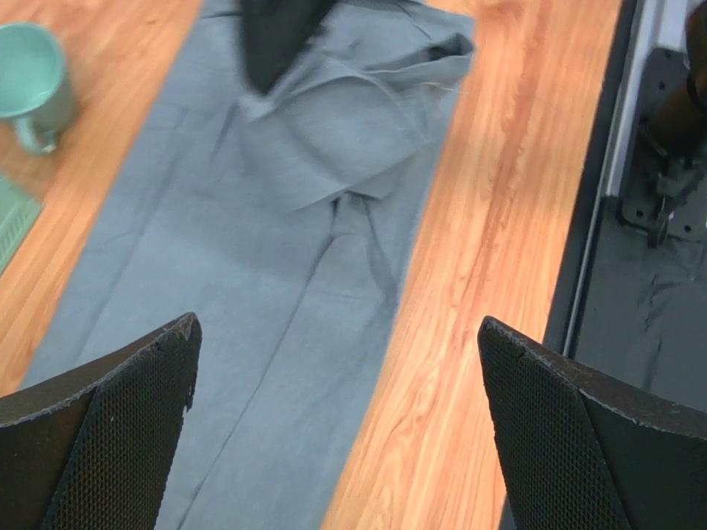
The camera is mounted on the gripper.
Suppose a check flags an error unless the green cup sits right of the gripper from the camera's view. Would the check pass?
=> no
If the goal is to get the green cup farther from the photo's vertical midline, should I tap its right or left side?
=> right
